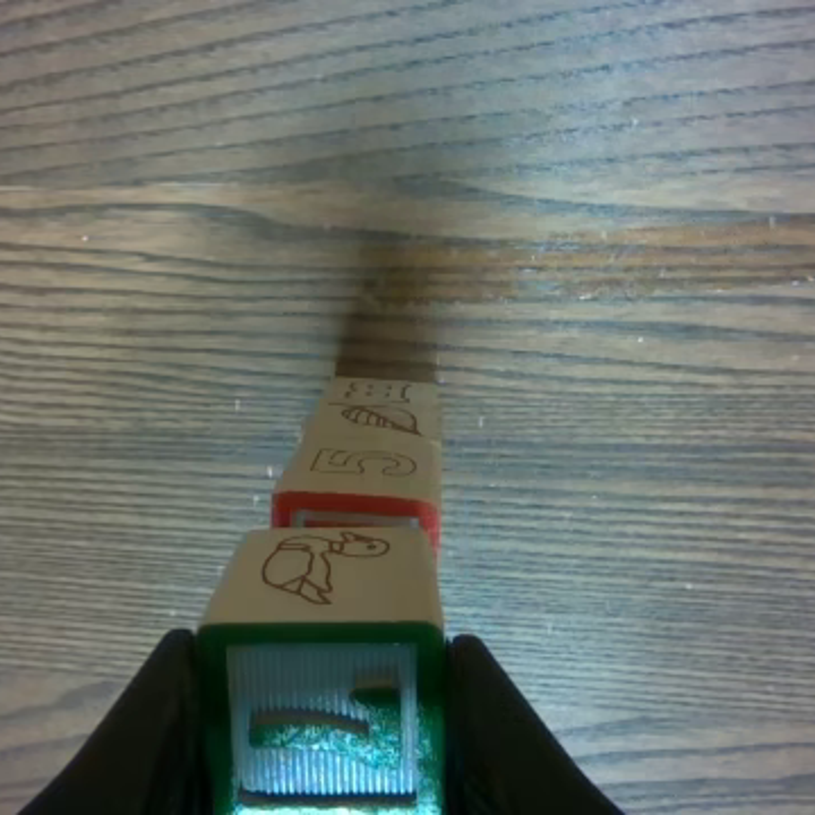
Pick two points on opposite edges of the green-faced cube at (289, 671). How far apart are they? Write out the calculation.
True size ~ 2.8 cm
Edges: (202, 671), (442, 671)
Size in the image = 442 - 202 = 240 px
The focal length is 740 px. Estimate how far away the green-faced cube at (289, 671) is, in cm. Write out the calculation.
Distance from the camera = focal length * true size / size in the image = 740 * 2.8 / 240 = 8.6 cm
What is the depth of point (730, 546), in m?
0.212
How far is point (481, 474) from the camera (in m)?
0.215
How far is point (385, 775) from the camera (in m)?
0.084
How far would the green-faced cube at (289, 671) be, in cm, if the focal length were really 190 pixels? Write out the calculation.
Distance from the camera = focal length * true size / size in the image = 190 * 2.8 / 240 = 2.2 cm
